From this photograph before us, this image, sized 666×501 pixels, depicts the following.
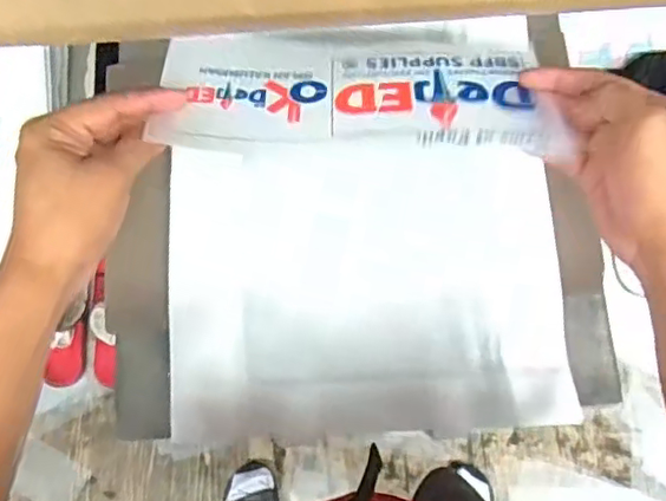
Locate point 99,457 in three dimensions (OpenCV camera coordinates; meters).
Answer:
(-0.456, 0.405, 1.345)

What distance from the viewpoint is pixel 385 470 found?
4.343 ft

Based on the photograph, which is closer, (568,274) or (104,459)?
(568,274)

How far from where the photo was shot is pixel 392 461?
1.326 metres

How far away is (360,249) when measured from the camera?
534mm

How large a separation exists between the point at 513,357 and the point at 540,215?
0.371ft

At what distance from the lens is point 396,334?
0.520 m

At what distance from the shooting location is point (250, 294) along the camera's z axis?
1.708ft

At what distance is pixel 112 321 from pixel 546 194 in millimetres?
348

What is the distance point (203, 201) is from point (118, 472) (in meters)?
0.986

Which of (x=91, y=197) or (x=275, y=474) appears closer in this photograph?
(x=91, y=197)

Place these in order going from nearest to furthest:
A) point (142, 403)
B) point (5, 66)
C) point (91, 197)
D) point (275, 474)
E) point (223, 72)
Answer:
point (91, 197), point (223, 72), point (142, 403), point (5, 66), point (275, 474)

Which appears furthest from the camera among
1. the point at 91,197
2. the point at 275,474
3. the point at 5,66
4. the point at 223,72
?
the point at 275,474

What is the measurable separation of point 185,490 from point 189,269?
0.929m

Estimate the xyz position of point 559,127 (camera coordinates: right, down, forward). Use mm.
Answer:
(139, -76, 422)

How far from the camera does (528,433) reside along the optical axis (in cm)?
134.2

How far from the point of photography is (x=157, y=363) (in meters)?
0.515

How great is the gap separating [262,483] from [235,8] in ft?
3.996

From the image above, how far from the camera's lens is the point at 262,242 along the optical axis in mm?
526

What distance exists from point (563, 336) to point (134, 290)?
1.069 feet

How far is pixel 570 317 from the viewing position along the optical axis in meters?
0.523

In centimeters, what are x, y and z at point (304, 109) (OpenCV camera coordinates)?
(-1.8, -9.0, 43.9)

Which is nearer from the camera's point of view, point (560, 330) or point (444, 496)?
point (560, 330)
